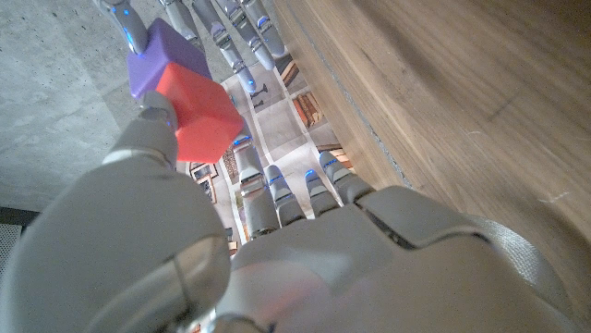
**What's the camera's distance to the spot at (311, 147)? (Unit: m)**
0.673 metres

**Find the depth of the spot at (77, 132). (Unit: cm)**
85.7 centimetres

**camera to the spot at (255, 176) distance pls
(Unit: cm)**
13.0 centimetres

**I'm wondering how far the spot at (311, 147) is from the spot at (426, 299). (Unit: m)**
0.635 metres

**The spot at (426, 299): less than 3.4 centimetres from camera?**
No

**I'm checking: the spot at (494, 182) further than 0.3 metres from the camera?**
No

